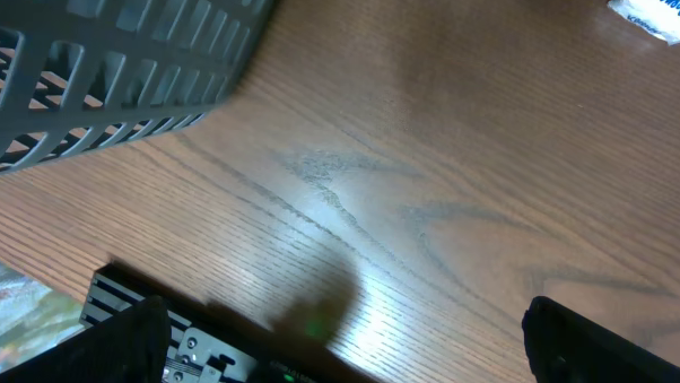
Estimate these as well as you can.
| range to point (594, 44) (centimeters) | 26 |
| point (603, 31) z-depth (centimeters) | 26 |
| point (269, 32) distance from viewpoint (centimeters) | 30 |
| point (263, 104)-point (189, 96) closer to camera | point (189, 96) |
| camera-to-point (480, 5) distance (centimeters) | 27 |
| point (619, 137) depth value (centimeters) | 27 |
